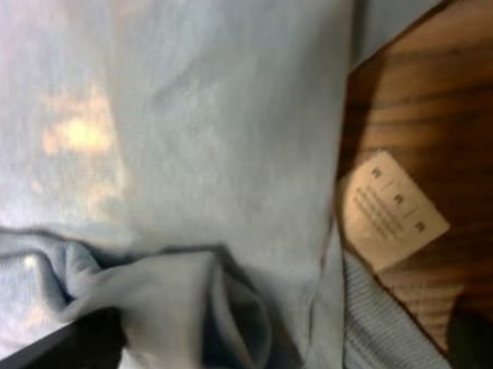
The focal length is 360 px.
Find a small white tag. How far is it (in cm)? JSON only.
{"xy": [392, 220], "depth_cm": 9.2}
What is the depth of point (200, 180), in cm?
7.6
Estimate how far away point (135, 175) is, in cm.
8.2
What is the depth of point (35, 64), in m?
0.086
